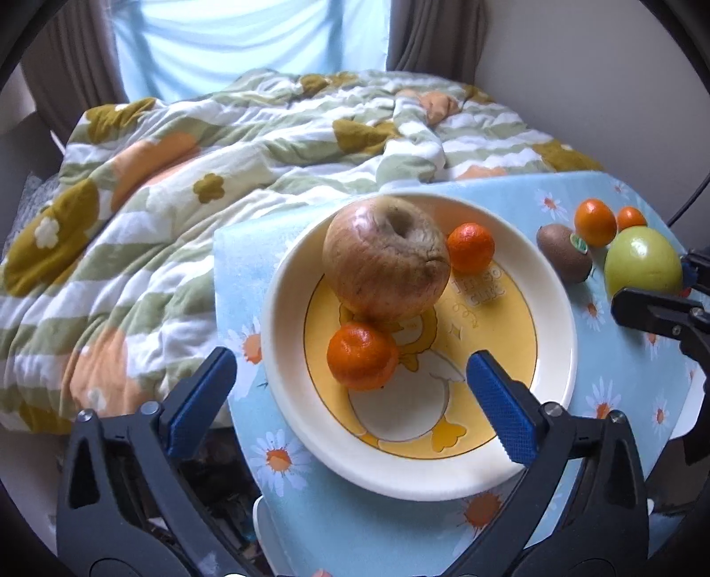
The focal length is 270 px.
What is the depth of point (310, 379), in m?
0.14
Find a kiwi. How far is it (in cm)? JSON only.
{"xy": [566, 251], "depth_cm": 18.3}
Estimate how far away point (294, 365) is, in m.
0.14
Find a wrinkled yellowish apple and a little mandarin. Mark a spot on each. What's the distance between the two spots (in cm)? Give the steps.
Wrinkled yellowish apple: at (385, 255), depth ≈ 12.2 cm
Little mandarin: at (363, 355), depth ≈ 12.7 cm
Difference in the image plane ≈ 4.8 cm
Depth difference = 12.7 - 12.2 = 0.5 cm
Distance = √(difference in the image plane² + depth difference²) = √(4.8² + 0.5²) = 4.8 cm
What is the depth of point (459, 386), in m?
0.15
